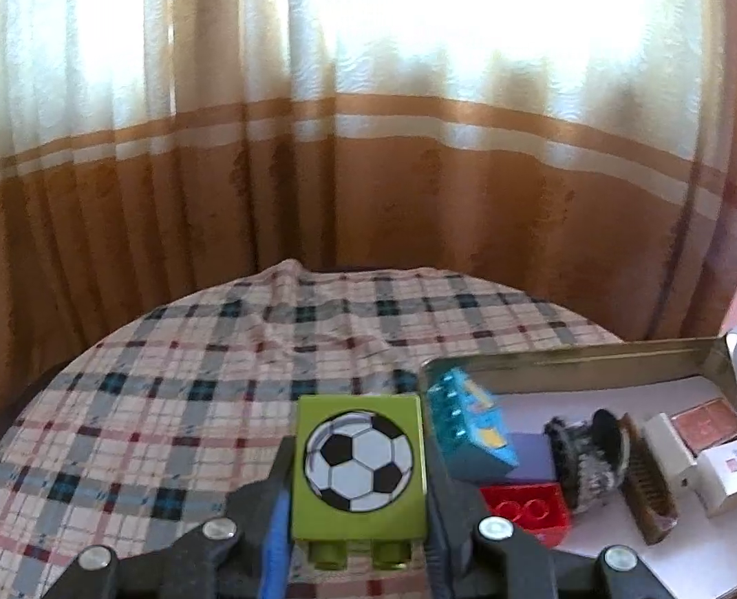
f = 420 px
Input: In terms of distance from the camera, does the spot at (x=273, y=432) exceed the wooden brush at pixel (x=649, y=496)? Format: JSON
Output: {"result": true}
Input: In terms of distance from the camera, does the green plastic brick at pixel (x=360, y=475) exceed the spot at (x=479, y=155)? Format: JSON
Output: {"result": false}
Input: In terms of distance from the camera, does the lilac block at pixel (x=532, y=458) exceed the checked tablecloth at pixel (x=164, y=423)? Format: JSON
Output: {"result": false}
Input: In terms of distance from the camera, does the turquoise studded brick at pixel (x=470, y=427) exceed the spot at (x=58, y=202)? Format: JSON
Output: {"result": false}
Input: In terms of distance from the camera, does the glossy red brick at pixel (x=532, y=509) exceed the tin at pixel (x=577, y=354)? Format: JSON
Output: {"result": false}
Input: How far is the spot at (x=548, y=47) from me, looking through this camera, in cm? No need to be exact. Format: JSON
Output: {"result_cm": 45}
